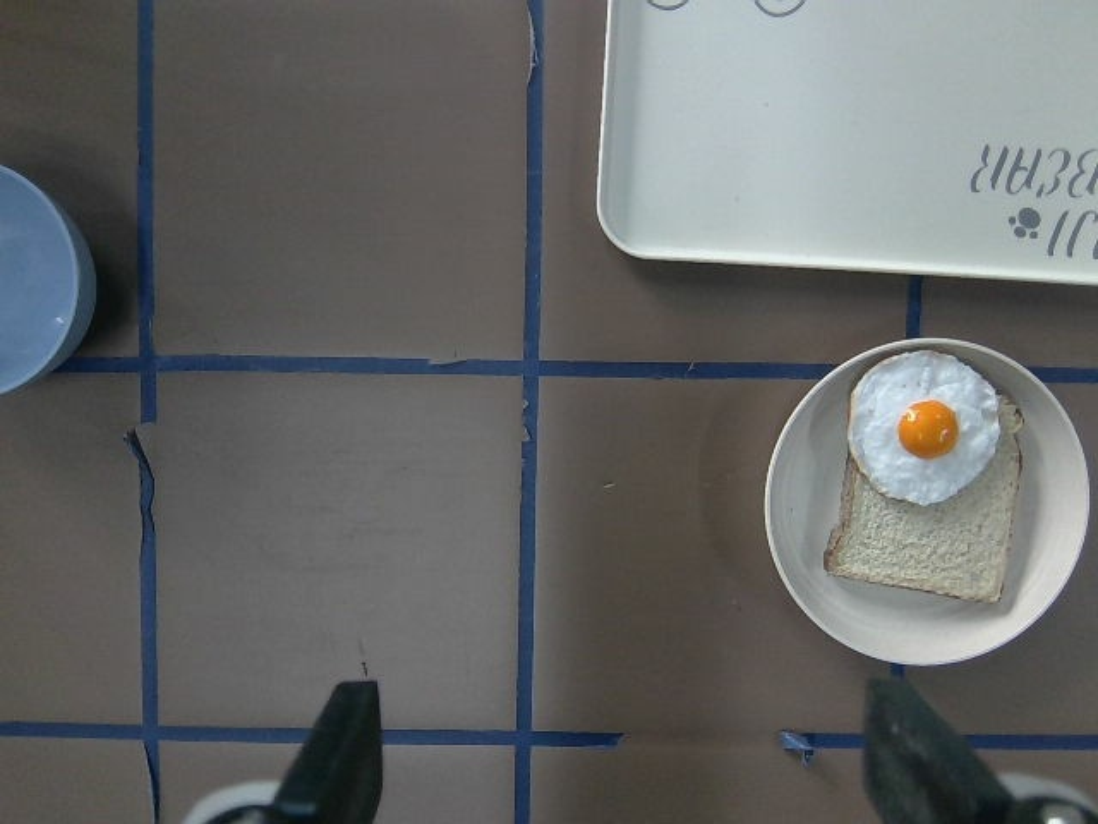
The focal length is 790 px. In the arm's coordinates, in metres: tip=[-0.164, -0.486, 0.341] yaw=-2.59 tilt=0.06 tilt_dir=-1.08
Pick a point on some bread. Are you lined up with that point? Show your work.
Bread: at (947, 548)
Spot straight below the gripper: (572, 478)
Gap right in the picture ≈ 0.233 m
Gap up in the picture ≈ -0.043 m
Picture right, in the arm's axes = (cos(yaw), sin(yaw)) = (cos(-2.59), sin(-2.59)) = (-0.852, -0.524)
Picture up, in the arm's axes = (-sin(yaw), cos(yaw)) = (0.524, -0.852)
Move = gap right × picture right + gap up × picture up = 0.233 × (-0.852, -0.524) + (-0.043) × (0.524, -0.852) = (-0.221, -0.085) m
Goal = tip + move = (-0.164, -0.486) + (-0.221, -0.085) = (-0.385, -0.571) m
Length of the move = √((-0.221)² + (-0.085)²) = 0.237 m
Lined up (within 0.02 m)? 0.237 ≥ 0.02, so no
